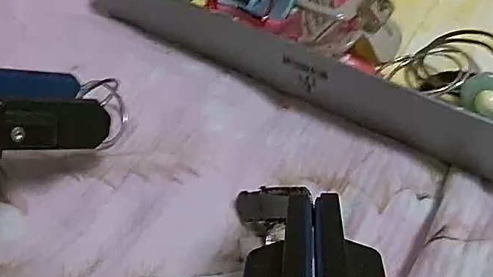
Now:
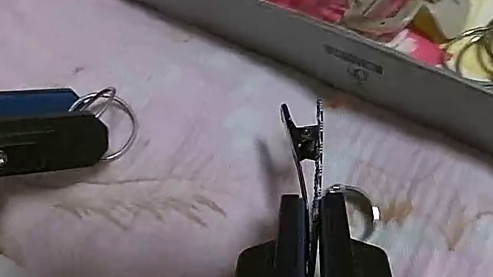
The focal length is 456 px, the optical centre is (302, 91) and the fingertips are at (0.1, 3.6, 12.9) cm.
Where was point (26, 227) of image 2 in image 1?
[30, 182]
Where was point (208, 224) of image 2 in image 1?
[186, 184]
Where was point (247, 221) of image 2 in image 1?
[217, 182]
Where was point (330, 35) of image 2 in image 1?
[287, 48]
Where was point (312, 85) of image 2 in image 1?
[269, 92]
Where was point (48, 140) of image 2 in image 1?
[59, 122]
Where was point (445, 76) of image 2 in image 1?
[378, 80]
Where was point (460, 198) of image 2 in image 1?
[387, 177]
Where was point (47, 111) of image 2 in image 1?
[56, 94]
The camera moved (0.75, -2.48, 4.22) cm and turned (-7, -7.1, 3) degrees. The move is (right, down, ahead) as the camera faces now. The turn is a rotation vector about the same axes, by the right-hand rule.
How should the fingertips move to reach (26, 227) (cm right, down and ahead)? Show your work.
In image 1: (30, 182)
Lens distortion: large, but it mostly cancels out here
With the camera's turn undone = (30, 182) rotated by (7, 7.1, -3) degrees = (109, 133)
Parallax in y = 133 - 227 = -94 px
Pixels from centre = 133 - 91 = 42 px
Depth = (focal length · move down - pixels from centre · move ahead) / parallax = (456 · (-2.48) - 42 · 4.22) / (-94) = (-1130.88 - 177.24) / (-94) = -1308.12 / (-94) = 13.9 cm
Right of the camera ≈ -10.1 cm
Down from the camera ≈ 5.0 cm
From the fingertips = (right, down, depth) - fingertips = (-10.1, 5.0, 13.9) - (0.1, 3.6, 12.9) = (-10.2, 1.4, 1.0) cm
Between the fingers? no
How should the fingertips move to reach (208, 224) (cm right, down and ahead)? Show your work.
In image 1: (186, 184)
Lens distortion: small
With the camera's turn undone = (186, 184) rotated by (7, 7.1, -3) degrees = (249, 130)
Parallax in y = 130 - 224 = -94 px
Pixels from centre = 130 - 91 = 39 px
Depth = (focal length · move down - pixels from centre · move ahead) / parallax = (456 · (-2.48) - 39 · 4.22) / (-94) = (-1130.88 - 164.58) / (-94) = -1295.46 / (-94) = 13.8 cm
Right of the camera ≈ -3.0 cm
Down from the camera ≈ 4.2 cm
From the fingertips = (right, down, depth) - fingertips = (-3.0, 4.2, 13.8) - (0.1, 3.6, 12.9) = (-3.1, 0.6, 0.9) cm
Between the fingers? maybe
